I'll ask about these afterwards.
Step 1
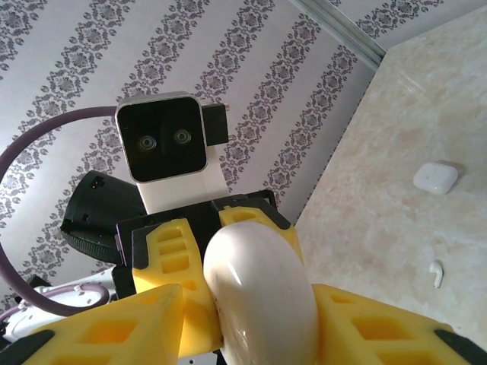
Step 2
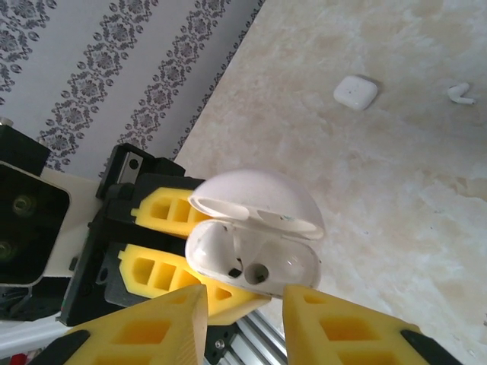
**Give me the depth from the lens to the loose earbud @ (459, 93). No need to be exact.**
36 cm

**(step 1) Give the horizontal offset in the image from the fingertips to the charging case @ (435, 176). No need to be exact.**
28 cm to the right

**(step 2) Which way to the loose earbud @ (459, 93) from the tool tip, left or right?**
Right

